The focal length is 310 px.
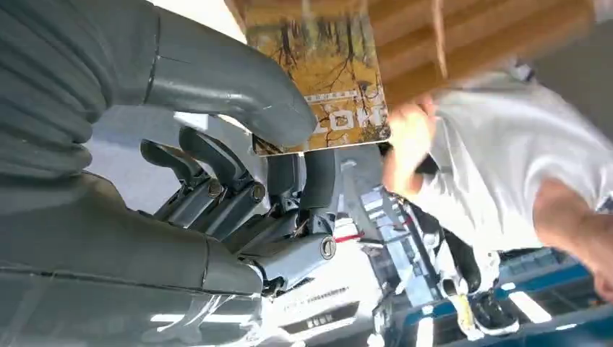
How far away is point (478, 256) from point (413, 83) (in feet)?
6.111

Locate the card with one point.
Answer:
(326,79)

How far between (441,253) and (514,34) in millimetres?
1763

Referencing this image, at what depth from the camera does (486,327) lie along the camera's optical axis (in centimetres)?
177.4

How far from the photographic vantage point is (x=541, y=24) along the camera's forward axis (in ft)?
0.655

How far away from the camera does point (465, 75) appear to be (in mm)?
215

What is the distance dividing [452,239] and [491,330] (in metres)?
0.566

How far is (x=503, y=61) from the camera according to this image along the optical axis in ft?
0.688

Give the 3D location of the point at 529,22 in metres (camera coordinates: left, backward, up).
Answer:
(-0.144, -0.201, 0.099)

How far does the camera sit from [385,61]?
204 mm

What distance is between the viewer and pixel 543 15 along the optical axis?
0.198 meters

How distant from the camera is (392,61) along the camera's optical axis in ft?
0.672

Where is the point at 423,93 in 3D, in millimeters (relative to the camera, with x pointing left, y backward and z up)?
(-82, -220, 58)

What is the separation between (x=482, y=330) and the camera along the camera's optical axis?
177.7 centimetres
